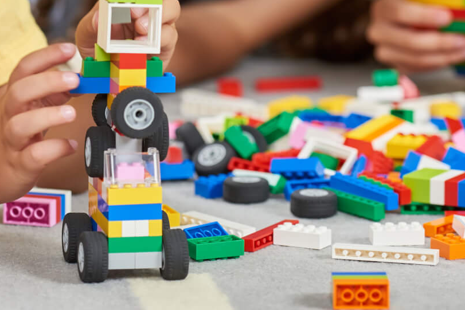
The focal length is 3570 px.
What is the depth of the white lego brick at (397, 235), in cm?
197.4
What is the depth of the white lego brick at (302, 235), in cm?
197.6
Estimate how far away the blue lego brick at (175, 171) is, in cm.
211.2
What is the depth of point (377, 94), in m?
2.261
